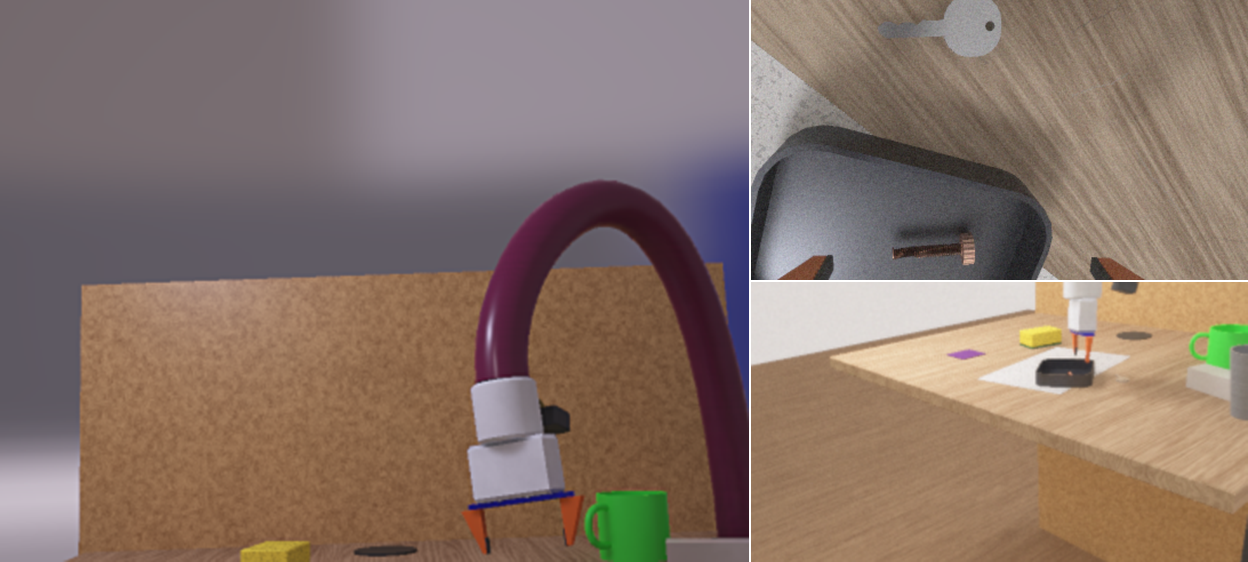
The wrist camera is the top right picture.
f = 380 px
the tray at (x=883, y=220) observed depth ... 0.172 m
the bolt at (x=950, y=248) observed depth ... 0.176 m
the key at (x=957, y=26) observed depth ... 0.156 m
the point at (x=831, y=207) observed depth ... 0.164 m
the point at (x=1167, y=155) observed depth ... 0.205 m
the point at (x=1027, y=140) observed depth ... 0.183 m
